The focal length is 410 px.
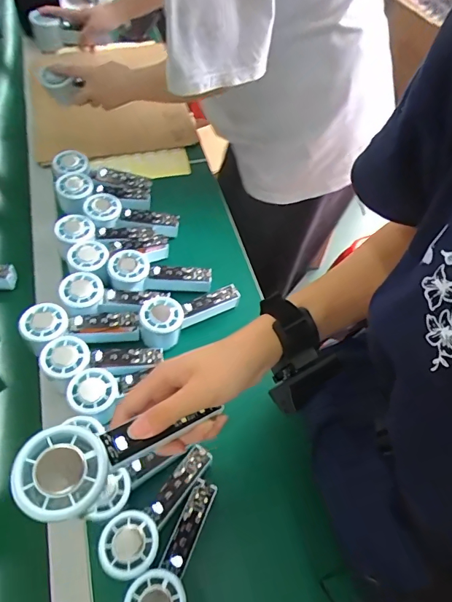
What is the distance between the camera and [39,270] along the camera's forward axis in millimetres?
780

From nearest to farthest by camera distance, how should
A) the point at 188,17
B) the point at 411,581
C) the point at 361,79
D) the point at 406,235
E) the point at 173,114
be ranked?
the point at 411,581 → the point at 406,235 → the point at 188,17 → the point at 361,79 → the point at 173,114

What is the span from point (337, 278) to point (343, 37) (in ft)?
1.425

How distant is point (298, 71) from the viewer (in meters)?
0.593

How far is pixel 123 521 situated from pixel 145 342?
9.10 inches

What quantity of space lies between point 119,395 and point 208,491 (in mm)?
153

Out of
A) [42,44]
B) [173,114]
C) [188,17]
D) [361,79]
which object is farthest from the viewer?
[42,44]

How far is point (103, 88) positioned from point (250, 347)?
0.624 meters

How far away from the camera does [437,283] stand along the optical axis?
0.195m

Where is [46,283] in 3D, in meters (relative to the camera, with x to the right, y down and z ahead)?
(-0.346, -0.034, 0.790)

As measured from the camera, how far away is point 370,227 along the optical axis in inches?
57.29

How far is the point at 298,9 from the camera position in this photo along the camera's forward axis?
1.767 ft

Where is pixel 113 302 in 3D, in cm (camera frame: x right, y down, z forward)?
(-15.7, 0.2, 57.3)

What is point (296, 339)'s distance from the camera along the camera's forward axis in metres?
0.336

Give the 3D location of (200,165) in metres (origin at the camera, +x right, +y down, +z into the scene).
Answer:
(-0.048, -0.261, 0.790)

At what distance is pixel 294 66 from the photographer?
1.912ft

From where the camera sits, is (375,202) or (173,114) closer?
(375,202)

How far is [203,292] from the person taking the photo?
0.627 meters

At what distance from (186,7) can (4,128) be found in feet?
1.554

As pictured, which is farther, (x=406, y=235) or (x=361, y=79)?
(x=361, y=79)

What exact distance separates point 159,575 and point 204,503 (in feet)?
0.259

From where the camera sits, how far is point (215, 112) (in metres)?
0.738

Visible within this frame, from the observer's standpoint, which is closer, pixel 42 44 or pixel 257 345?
pixel 257 345
